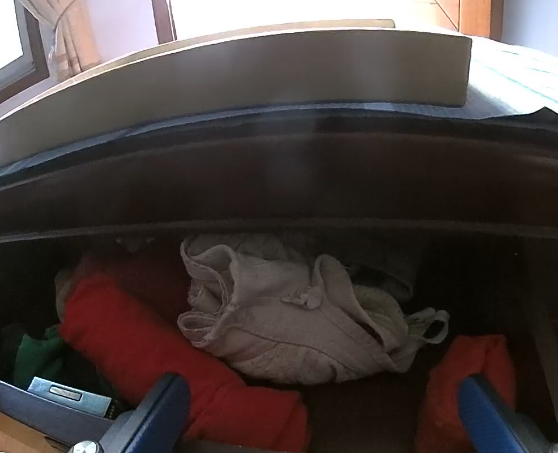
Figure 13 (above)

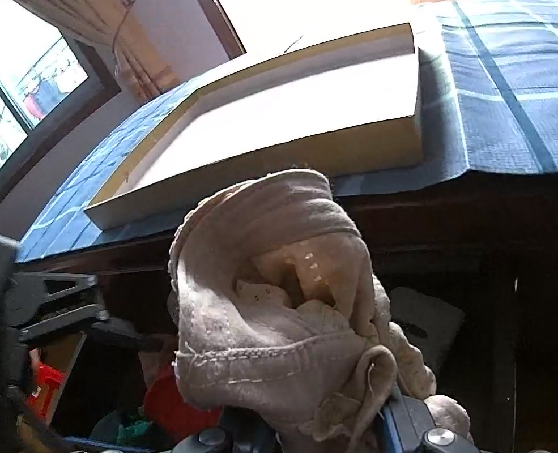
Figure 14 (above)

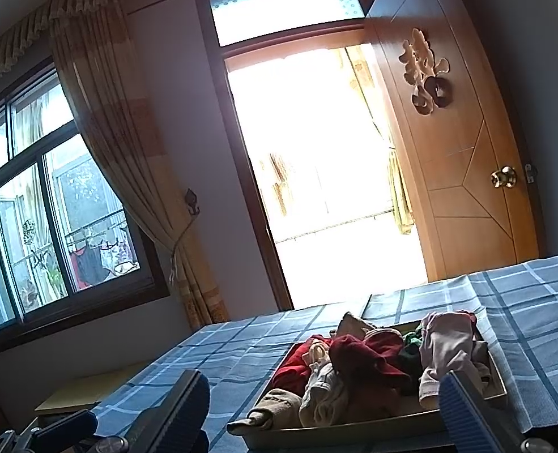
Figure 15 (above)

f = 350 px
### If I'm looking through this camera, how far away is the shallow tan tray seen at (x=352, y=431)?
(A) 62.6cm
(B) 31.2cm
B

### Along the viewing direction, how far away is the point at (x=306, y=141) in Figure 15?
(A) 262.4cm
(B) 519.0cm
A

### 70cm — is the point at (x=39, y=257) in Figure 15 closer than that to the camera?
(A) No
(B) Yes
A

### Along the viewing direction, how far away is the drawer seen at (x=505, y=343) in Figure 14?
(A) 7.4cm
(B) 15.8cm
B

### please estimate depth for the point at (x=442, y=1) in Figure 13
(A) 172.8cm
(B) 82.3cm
B

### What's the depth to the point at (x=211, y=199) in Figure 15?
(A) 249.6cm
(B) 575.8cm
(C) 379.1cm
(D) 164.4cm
D

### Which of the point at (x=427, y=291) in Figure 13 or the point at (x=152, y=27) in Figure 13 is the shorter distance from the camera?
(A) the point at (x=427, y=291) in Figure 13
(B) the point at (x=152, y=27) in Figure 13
A

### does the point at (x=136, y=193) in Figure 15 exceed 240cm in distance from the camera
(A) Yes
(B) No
B

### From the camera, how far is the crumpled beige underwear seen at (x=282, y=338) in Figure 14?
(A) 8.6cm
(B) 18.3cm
A

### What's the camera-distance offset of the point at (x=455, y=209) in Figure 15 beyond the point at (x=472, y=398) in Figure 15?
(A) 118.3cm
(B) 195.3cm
A

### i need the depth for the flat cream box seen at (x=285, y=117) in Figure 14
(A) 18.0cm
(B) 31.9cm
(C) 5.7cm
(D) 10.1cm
B

